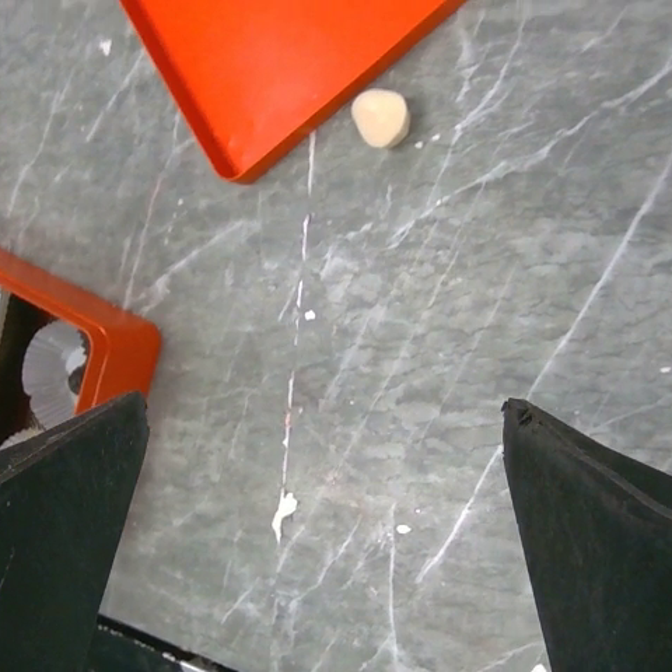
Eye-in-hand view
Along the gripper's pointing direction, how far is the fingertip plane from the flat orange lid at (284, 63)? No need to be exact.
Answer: It's 0.30 m.
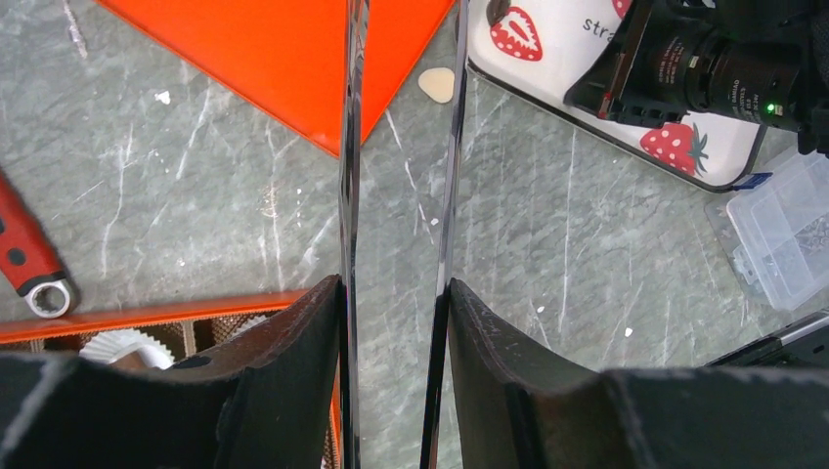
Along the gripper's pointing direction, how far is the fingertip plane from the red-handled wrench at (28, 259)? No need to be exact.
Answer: It's 0.11 m.
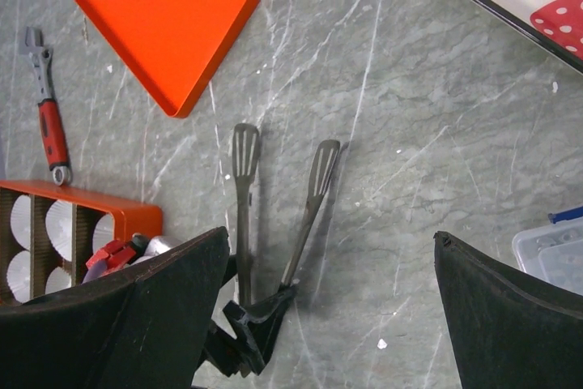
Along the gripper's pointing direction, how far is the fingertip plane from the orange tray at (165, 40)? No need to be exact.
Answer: It's 0.34 m.
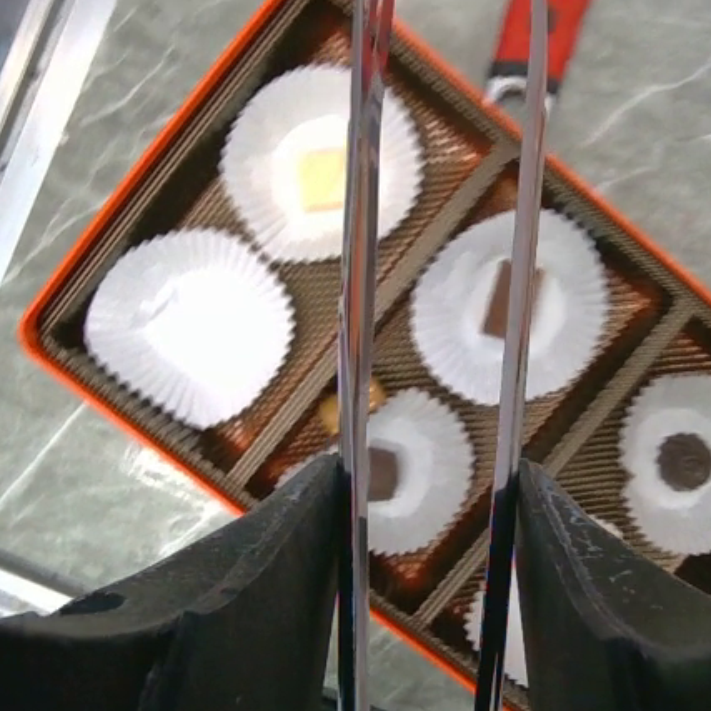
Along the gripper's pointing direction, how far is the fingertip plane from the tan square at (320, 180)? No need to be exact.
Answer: It's 0.19 m.
